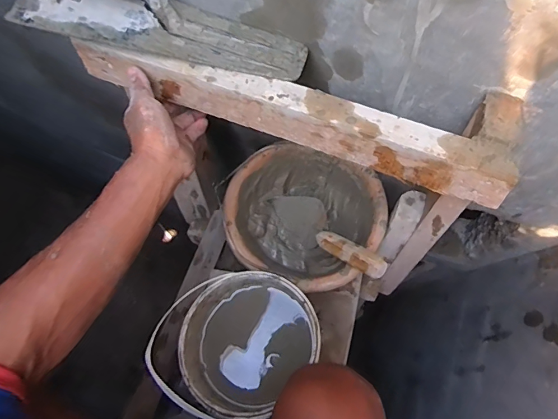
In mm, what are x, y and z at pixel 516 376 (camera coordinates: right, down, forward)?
(473, 333, 793)

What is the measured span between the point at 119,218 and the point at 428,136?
0.32m

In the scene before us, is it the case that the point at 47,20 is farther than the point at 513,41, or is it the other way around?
the point at 47,20

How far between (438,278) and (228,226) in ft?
3.70

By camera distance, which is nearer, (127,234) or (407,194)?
(127,234)

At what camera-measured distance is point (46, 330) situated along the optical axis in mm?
382

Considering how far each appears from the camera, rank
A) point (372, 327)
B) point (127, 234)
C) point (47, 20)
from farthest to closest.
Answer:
point (372, 327)
point (47, 20)
point (127, 234)

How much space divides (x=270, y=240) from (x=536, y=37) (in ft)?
1.72

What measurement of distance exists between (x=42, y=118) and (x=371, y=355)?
175.9 centimetres

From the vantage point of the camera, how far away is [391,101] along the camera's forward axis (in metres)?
0.52

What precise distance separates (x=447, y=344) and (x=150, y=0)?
123.1cm

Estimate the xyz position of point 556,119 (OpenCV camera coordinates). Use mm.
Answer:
(300, -98, 427)

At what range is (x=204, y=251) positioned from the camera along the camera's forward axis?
858 mm

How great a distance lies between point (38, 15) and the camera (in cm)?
46.6

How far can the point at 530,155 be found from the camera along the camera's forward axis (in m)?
0.52

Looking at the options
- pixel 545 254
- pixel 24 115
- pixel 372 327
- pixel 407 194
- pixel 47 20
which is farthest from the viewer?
pixel 372 327

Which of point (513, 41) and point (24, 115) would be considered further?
point (24, 115)

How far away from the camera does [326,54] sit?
1.582 feet

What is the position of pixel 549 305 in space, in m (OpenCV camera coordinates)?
(0.506, 0.180, 0.739)

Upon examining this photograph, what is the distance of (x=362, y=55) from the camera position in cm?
45.9

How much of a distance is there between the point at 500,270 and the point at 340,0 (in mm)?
867

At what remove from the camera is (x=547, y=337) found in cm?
71.9

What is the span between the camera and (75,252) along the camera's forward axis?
1.320 ft
